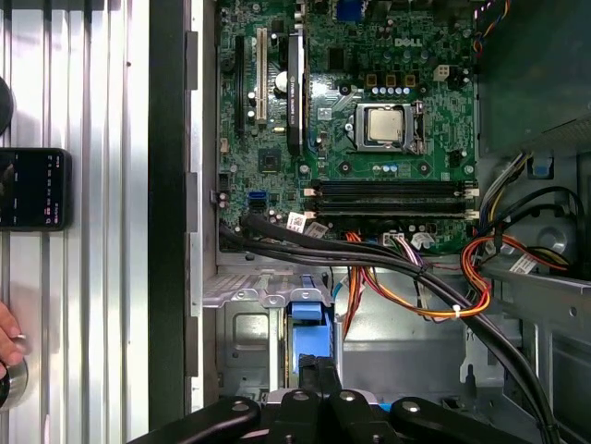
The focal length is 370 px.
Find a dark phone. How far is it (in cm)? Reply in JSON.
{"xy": [36, 188], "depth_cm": 34.5}
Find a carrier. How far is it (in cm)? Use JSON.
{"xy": [309, 310], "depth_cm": 19.7}
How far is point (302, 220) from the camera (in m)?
0.28
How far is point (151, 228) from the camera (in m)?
0.19
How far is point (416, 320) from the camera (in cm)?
36.0
